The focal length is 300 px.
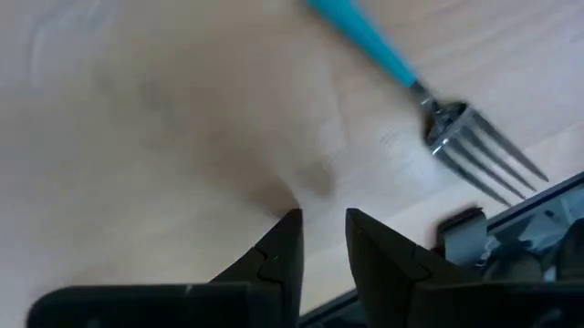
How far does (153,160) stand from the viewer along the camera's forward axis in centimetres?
8.8

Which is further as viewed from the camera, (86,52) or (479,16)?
(479,16)

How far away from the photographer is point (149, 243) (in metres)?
0.10

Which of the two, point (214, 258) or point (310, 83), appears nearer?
point (310, 83)

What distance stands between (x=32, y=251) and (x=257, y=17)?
0.10 m

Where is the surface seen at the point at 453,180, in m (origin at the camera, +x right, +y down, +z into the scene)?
(0.076, 0.007, 0.140)

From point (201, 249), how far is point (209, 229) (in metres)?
0.01

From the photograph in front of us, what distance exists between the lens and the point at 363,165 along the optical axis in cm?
11.7

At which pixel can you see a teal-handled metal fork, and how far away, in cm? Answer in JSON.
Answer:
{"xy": [446, 119], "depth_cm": 11.2}

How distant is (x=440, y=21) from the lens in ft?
0.30

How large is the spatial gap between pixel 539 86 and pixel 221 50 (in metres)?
0.13

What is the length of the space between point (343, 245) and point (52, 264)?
114 mm

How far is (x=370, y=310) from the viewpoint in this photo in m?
0.08

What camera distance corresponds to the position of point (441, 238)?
157mm

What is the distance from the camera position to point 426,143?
0.12 metres

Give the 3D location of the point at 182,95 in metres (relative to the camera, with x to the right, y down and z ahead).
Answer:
(-0.030, -0.019, 0.079)

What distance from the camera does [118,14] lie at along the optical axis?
65mm

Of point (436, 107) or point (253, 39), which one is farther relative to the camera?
point (436, 107)
